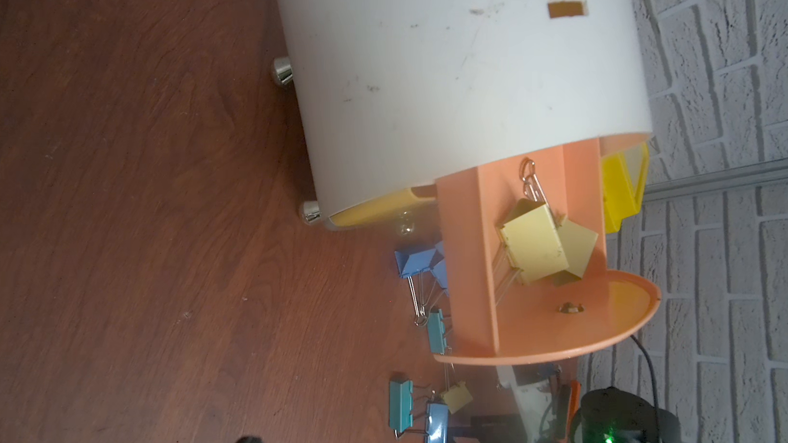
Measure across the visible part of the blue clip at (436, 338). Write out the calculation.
True span ~ 5.6 cm
Edge pixels: (433, 310), (439, 354)
Span in the image = sqrt((439 - 433)**2 + (354 - 310)**2) = 44 px
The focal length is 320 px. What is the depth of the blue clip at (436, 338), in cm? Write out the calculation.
Depth = focal length * true span / span in the image = 320 * 5.6 / 44 = 40.7 cm
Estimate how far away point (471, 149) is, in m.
0.153
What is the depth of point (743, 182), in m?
0.661
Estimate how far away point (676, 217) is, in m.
0.738
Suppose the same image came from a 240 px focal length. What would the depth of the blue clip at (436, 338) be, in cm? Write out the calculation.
Depth = focal length * true span / span in the image = 240 * 5.6 / 44 = 30.5 cm
